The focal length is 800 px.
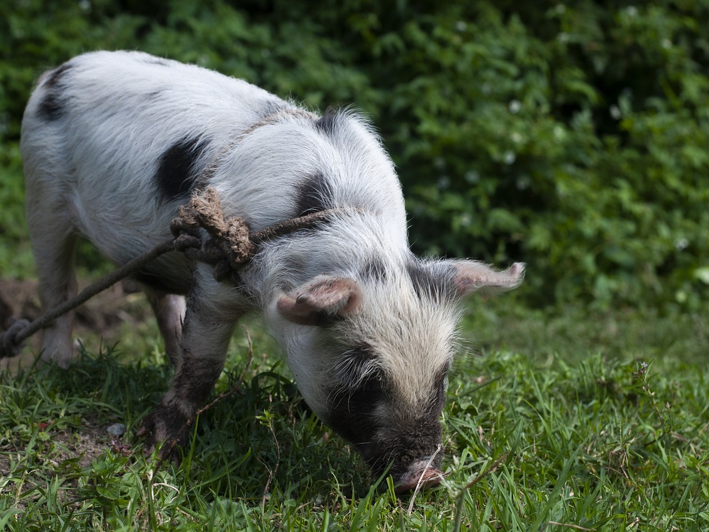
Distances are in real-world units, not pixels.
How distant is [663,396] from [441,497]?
58.7 inches

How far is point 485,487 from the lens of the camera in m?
2.94

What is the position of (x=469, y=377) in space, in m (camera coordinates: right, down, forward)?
(0.57, 0.55, 3.97)

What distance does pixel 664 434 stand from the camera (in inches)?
137

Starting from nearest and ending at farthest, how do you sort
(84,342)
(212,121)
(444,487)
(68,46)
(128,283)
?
(444,487) → (212,121) → (128,283) → (84,342) → (68,46)

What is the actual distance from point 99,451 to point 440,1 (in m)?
6.72

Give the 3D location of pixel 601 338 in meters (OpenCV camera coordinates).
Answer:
(1.93, 0.57, 6.27)

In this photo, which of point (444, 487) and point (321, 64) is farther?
point (321, 64)

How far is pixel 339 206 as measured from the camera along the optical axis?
3.10 metres

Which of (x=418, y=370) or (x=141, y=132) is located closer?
(x=418, y=370)

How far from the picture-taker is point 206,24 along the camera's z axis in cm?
811

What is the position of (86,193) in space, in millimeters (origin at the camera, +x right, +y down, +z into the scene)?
(-1301, -353, 3831)

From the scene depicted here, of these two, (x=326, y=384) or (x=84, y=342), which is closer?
(x=326, y=384)

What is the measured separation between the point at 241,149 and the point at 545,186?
5.06 m

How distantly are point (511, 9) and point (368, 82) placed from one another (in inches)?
77.8

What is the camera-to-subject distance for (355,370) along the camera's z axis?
2.88m

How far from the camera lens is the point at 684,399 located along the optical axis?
4002 millimetres

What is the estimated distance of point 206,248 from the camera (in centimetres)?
309

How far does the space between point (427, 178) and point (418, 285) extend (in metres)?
5.09

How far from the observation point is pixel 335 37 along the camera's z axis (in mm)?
8724

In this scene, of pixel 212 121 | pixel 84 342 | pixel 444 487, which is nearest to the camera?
pixel 444 487

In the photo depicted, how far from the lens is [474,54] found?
8050mm

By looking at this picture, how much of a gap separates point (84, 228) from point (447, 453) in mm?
2086
